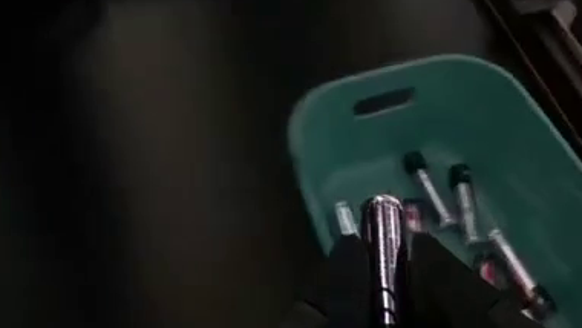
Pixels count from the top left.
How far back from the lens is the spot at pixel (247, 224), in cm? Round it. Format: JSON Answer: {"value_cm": 26}
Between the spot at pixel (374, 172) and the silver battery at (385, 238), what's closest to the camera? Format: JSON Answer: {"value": "silver battery at (385, 238)"}
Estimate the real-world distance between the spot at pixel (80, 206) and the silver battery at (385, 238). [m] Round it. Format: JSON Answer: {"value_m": 0.21}
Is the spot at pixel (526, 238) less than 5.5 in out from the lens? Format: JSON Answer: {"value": false}
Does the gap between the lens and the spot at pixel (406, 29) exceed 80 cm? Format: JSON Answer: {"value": false}
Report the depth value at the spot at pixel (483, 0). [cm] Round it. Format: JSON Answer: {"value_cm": 35}
